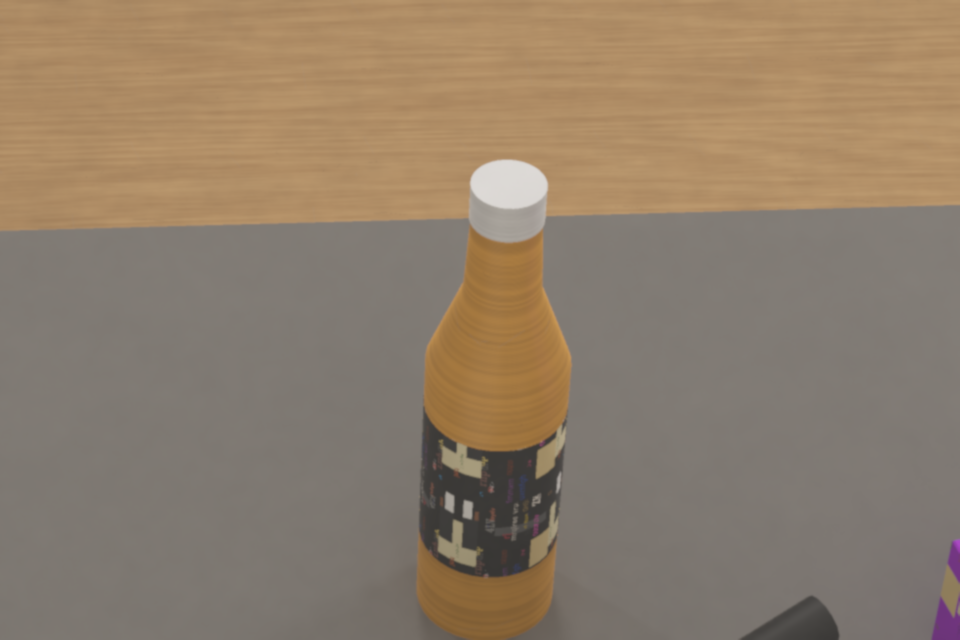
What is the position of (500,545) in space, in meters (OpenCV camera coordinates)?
(0.009, 0.095, 1.244)

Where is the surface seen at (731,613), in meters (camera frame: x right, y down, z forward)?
(0.111, 0.129, 1.302)

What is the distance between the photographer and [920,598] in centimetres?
131.3

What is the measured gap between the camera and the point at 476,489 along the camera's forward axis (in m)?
1.223

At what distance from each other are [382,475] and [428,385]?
0.155 m

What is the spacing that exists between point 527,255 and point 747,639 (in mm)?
183

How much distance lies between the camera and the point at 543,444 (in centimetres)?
121.5

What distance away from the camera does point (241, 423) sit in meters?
1.378

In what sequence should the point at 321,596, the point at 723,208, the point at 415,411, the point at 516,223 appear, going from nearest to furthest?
1. the point at 516,223
2. the point at 321,596
3. the point at 415,411
4. the point at 723,208

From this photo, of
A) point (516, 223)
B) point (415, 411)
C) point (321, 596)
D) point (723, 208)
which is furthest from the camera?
point (723, 208)

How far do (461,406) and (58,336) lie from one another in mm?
296

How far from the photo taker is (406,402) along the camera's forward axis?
1394 millimetres

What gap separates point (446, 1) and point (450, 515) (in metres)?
1.477

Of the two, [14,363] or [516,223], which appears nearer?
[516,223]

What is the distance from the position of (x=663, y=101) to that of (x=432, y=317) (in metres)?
1.164

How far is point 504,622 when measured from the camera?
1.278 metres

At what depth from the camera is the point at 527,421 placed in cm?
120.0

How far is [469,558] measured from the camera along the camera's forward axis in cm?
125.1

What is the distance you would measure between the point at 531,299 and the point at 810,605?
171 mm

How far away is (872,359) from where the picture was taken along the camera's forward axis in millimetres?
1429

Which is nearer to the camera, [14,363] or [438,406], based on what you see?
[438,406]

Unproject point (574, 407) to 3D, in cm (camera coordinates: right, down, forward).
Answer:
(4.5, 4.1, 139.6)
